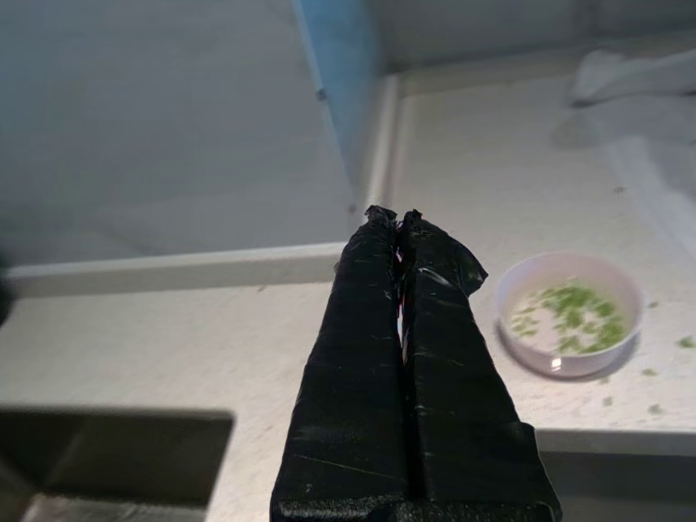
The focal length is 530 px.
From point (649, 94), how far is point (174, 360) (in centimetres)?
68.5

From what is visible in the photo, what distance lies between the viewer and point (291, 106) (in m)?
0.468

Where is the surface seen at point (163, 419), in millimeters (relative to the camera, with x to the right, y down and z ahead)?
(-187, 162, 532)

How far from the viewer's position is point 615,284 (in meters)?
0.468

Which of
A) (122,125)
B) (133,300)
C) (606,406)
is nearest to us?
(606,406)

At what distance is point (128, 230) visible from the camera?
60.2cm

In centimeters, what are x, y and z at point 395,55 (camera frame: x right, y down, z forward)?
(7.6, -32.6, 85.2)

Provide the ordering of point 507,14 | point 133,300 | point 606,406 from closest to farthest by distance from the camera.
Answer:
point 606,406 → point 133,300 → point 507,14

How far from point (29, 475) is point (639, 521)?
746mm

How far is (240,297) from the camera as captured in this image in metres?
0.607

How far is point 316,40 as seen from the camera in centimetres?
45.1

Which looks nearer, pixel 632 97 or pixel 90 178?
pixel 90 178

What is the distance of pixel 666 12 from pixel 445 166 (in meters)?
0.403

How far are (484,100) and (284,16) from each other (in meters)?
0.465

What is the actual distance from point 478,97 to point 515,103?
0.059 meters

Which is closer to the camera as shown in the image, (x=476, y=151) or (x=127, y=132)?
(x=127, y=132)

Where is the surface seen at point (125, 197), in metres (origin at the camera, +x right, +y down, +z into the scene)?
(-0.238, -0.068, 0.567)

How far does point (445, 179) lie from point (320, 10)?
28.4 cm

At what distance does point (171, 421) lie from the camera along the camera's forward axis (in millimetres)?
531

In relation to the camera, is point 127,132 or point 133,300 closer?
point 127,132

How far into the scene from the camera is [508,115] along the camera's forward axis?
0.759 metres

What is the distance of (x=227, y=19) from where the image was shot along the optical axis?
422 millimetres

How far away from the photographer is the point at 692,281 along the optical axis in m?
0.492
